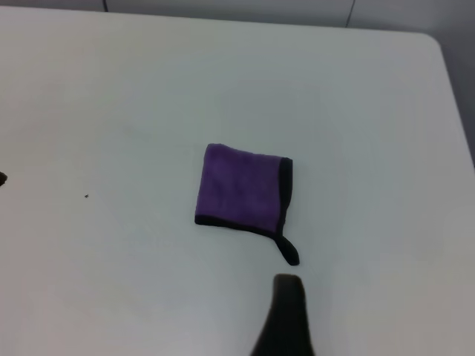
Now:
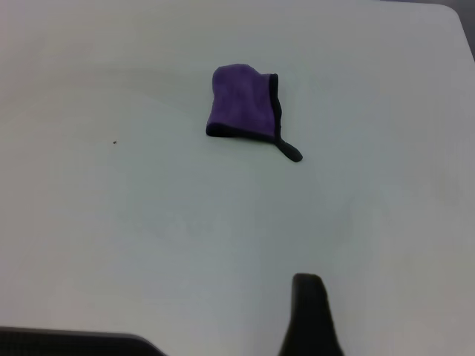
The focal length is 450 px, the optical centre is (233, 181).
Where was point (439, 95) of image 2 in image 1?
[418, 138]
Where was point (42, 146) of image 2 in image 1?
[11, 202]
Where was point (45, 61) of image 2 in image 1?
[12, 101]
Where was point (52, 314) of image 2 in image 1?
out of view
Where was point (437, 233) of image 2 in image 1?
[412, 295]
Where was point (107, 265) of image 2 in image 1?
[82, 338]
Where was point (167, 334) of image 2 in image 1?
out of view
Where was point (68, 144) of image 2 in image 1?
[39, 199]
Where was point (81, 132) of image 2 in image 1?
[52, 185]
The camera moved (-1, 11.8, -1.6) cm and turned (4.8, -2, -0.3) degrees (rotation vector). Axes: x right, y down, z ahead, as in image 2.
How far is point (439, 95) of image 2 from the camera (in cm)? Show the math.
Match in image 1: (418, 138)
Lens distortion: small
Without the rotation = (418, 138) rotated by (-4.8, 2, 0.3) degrees = (436, 176)
Disparity in y = 176 - 95 = 81 px
Pixels from centre = 176 - 181 = -5 px
Depth = (focal length × move down - pixels from centre × move ahead) / disparity = (450 × 11.8 - (-5) × (-1.6)) / 81 = (5310 - 8) / 81 = 5302 / 81 = 65.5 cm
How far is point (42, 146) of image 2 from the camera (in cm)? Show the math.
Match in image 1: (11, 202)
Lens distortion: small
Without the rotation = (11, 202) rotated by (-4.8, 2, 0.3) degrees = (28, 238)
Disparity in y = 238 - 146 = 92 px
Pixels from centre = 238 - 181 = 57 px
Depth = (focal length × move down - pixels from centre × move ahead) / disparity = (450 × 11.8 - 57 × (-1.6)) / 92 = (5310 - (-91.2)) / 92 = 5401.2 / 92 = 58.7 cm
